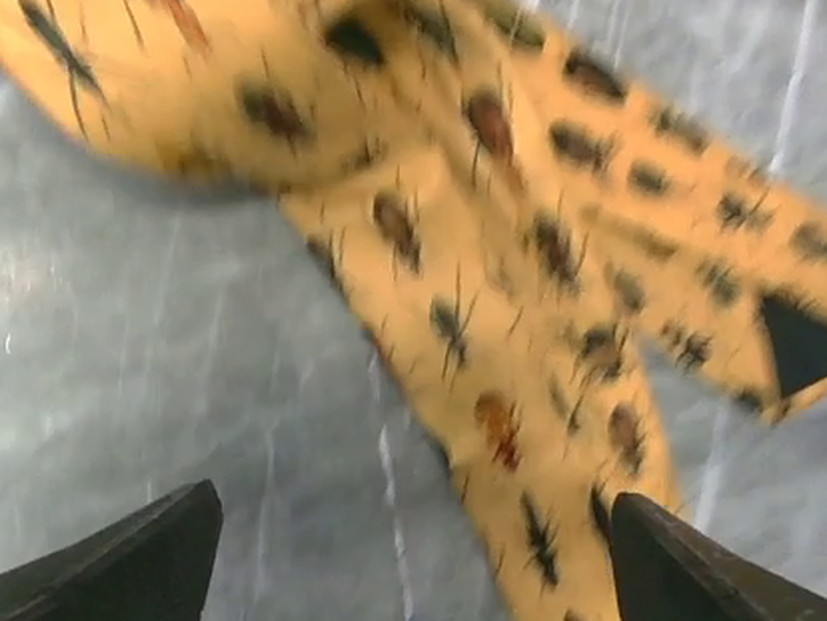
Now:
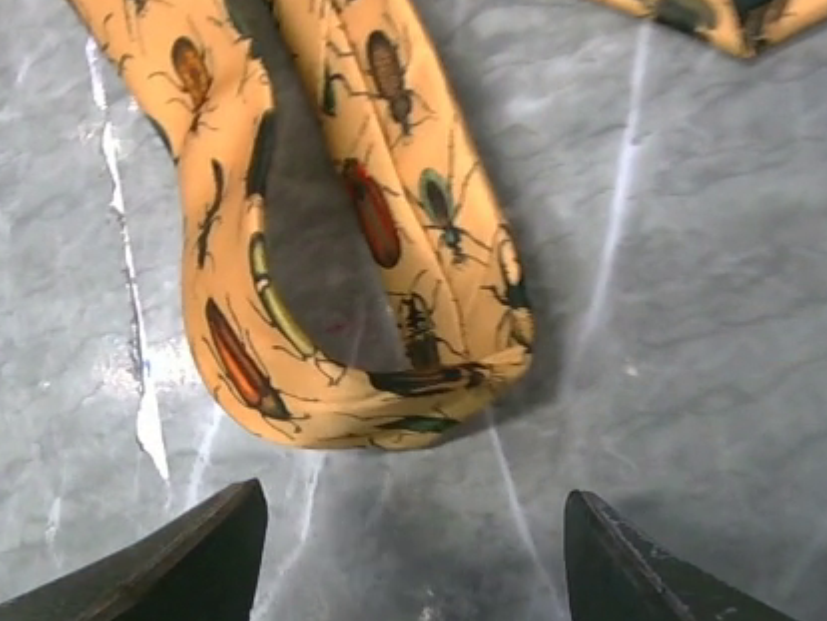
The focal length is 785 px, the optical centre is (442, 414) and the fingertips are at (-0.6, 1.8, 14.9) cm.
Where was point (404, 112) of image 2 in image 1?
[634, 467]
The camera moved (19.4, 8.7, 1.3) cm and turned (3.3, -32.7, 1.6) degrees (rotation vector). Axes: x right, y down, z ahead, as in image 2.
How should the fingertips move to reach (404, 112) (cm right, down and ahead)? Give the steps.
Same point in image 1: (634, 467)
Lens distortion: small
Without the rotation = (634, 467) rotated by (-3.3, 32.7, -1.6) degrees = (1275, 530)
Shift in x = 1275 - 404 = 871 px
Pixels from centre = 1275 - 442 = 833 px
Depth = (focal length · move right - pixels from centre · move ahead) / shift = (785 · 19.4 - 833 · 1.3) / 871 = (15229 - 1082.9) / 871 = 14146.1 / 871 = 16.2 cm
Right of the camera = (x - centre x) · depth / focal length = (404 - 442) · 16.2 / 785 = -0.8 cm
Down from the camera = (y - centre y) · depth / focal length = (112 - 414) · 16.2 / 785 = -6.2 cm
From the fingertips = (right, down, depth) - fingertips = (-0.8, -6.2, 16.2) - (-0.6, 1.8, 14.9) = (-0.2, -8.0, 1.3) cm
Between the fingers? no
